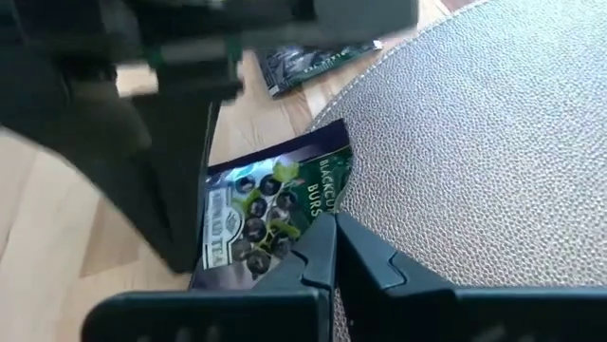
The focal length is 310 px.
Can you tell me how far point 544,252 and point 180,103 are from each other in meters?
0.123

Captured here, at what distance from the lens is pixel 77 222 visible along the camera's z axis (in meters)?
0.158

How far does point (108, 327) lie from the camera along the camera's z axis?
0.035 m

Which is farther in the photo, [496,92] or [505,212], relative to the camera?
[496,92]

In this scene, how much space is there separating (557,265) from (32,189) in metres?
0.257

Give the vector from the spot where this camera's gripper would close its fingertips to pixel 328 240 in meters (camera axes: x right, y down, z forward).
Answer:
(-0.005, -0.001, -0.029)

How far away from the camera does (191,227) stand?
11.6 centimetres

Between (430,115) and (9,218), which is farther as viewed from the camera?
(9,218)

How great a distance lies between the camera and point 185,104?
91mm

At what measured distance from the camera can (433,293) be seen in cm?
4.0

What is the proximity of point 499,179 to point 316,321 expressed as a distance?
0.344ft

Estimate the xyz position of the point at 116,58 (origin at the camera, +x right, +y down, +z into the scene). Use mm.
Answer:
(-58, -34, 91)

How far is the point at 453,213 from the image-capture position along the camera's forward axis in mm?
111

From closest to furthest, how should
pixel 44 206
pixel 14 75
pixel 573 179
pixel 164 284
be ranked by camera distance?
1. pixel 14 75
2. pixel 573 179
3. pixel 164 284
4. pixel 44 206

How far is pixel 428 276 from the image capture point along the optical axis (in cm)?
6.2

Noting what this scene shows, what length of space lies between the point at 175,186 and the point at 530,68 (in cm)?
15.3

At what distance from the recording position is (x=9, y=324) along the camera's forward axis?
13.8 cm

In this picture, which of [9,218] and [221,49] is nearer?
[221,49]

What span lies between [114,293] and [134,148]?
0.242 feet

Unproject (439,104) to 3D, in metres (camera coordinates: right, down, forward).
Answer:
(0.058, -0.029, 0.135)

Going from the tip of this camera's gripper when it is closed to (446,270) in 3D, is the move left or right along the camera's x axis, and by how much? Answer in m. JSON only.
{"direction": "right", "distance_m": 0.035}

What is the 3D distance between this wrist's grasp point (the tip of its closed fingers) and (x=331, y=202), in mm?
15

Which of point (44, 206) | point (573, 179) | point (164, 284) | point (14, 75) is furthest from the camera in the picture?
point (44, 206)

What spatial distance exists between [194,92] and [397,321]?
0.078 metres

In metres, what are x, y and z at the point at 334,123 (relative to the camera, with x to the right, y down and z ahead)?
(0.012, -0.022, 0.142)

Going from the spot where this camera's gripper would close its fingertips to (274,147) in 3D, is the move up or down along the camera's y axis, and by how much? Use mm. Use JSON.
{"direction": "up", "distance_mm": 30}

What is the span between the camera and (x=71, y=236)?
0.506 feet
